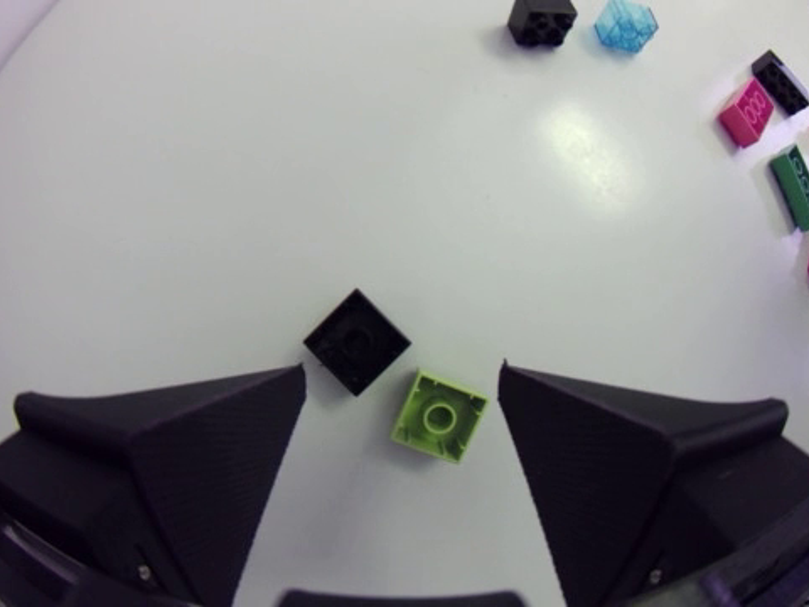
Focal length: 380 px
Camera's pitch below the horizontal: 88 deg
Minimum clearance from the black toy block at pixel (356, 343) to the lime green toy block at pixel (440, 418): 1.4 centimeters
